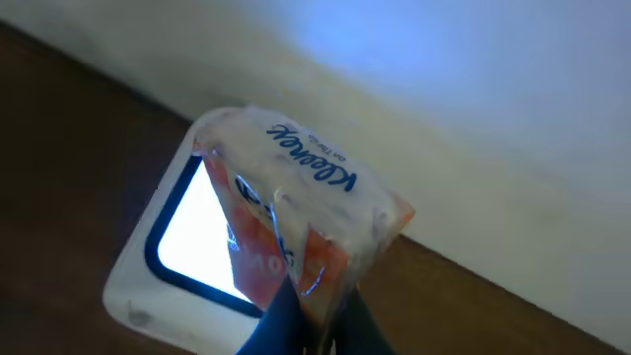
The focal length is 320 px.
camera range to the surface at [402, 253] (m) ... 0.277
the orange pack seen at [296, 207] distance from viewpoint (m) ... 0.078
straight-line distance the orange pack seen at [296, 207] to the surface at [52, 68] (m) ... 0.289
